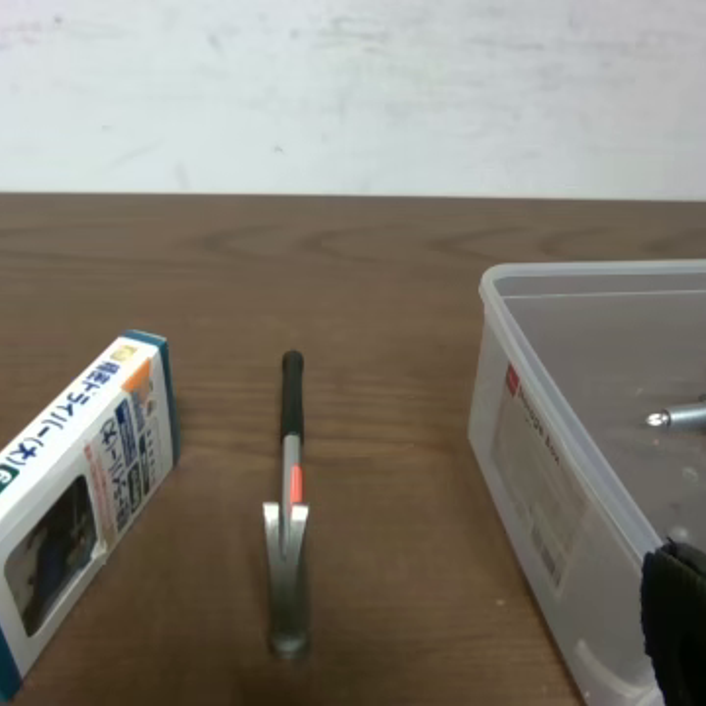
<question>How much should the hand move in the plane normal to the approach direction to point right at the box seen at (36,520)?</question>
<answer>You'd move 9.9 centimetres to the left and 7.5 centimetres down.</answer>
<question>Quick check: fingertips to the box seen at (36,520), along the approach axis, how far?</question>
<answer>Close to 10.0 centimetres.</answer>
